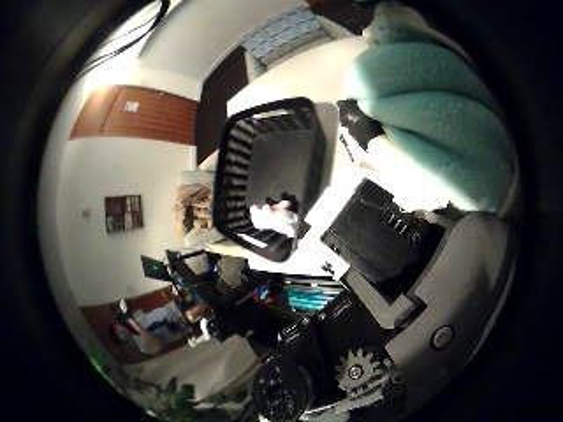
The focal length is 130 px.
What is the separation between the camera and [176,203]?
87.3 centimetres

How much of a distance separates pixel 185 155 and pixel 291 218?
290.3 cm

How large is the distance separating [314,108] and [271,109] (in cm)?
13.0

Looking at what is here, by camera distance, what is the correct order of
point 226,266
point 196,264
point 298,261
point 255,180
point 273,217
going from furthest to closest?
point 196,264, point 226,266, point 255,180, point 298,261, point 273,217

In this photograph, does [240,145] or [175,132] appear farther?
[175,132]

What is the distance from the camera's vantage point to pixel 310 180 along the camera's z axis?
0.823ft

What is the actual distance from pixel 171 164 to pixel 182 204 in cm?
194.9

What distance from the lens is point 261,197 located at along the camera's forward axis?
45.3 cm

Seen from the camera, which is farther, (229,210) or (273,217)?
(229,210)

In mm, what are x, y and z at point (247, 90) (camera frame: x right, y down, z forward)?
(-146, -544, 474)

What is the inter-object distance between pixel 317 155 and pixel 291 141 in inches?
5.96

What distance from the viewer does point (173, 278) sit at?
82.3cm

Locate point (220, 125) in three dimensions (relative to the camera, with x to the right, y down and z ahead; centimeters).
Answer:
(-95.4, -135.0, 185.1)

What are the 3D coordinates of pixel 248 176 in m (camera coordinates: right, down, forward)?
(-0.111, -0.115, 0.477)

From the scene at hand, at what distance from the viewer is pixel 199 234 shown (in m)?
0.94

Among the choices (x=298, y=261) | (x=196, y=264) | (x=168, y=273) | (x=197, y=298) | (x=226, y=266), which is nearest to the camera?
(x=298, y=261)

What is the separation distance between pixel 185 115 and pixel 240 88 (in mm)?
1567

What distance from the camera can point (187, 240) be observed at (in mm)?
897

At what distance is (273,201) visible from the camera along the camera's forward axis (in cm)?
42.7

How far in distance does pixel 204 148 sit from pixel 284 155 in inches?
95.26

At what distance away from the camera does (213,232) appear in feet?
3.37

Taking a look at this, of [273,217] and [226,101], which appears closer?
[273,217]

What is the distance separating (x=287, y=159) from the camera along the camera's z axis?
0.39m
